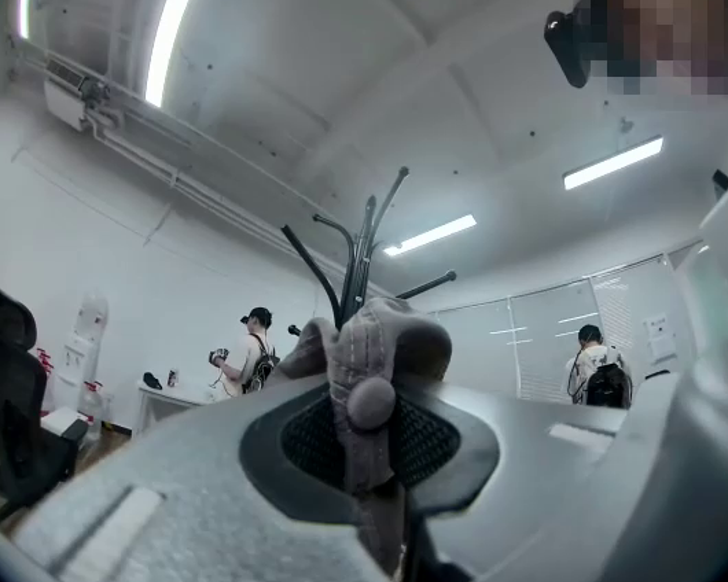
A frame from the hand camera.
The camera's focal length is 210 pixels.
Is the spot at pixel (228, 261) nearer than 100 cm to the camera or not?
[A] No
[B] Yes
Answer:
A
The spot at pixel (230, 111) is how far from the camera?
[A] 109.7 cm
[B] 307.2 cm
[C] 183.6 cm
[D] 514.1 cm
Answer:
C
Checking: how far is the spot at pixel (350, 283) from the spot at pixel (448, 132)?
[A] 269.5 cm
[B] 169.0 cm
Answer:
A
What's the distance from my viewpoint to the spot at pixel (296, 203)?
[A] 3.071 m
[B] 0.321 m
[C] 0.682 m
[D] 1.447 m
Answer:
A
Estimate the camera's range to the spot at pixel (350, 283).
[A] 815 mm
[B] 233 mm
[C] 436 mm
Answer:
C
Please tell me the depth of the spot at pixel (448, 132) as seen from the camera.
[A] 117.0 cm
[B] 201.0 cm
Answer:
B
